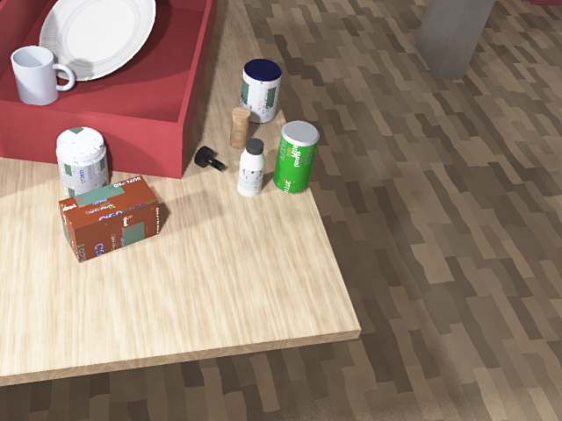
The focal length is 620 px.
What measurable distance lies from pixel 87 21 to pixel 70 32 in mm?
43

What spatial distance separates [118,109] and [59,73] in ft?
0.502

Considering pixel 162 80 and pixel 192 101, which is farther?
pixel 162 80

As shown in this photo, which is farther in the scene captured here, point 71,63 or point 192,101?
point 71,63

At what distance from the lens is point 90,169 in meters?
0.993

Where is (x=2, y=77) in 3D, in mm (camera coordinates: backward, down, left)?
(-1233, -266, 557)

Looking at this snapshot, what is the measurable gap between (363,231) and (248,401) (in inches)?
30.21

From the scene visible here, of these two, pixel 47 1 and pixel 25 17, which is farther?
pixel 47 1

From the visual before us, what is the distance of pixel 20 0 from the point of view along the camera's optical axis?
4.202 feet

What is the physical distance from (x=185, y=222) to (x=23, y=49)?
47.9cm

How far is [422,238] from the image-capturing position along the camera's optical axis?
219.0 centimetres

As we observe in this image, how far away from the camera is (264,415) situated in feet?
5.439

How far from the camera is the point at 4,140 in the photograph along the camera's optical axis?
105.7cm

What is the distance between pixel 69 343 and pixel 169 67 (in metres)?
0.686

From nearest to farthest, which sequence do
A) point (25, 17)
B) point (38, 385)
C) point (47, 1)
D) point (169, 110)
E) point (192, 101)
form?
1. point (192, 101)
2. point (169, 110)
3. point (25, 17)
4. point (47, 1)
5. point (38, 385)

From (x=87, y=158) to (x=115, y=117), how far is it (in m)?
0.087

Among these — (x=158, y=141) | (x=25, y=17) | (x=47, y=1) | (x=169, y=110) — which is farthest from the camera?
(x=47, y=1)

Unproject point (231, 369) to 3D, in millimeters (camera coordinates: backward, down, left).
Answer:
(-1737, 449, 140)

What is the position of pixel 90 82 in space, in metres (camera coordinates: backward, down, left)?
(-1.262, -0.263, 0.389)

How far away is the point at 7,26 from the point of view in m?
1.229

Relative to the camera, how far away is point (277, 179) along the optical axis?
1.112 metres

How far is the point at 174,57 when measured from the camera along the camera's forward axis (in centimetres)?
136.2

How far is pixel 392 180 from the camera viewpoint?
7.809 ft
